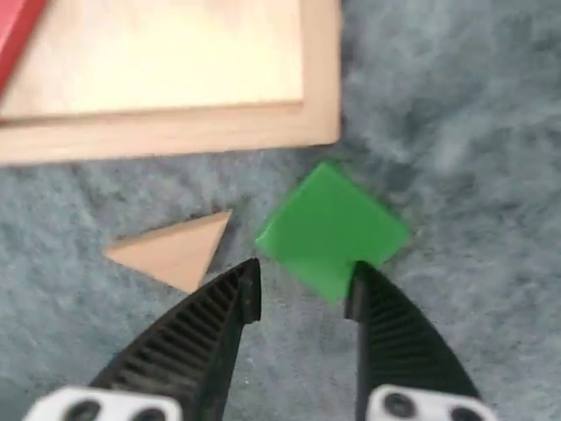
[request] Does the tan triangle lie within pixel columns 0 to width / 2?
A: no
B: yes
[reply] B
[request] Which is horizontally closer to the image's right edge, the tan triangle or the green square?
A: the green square
B: the tan triangle
[reply] A
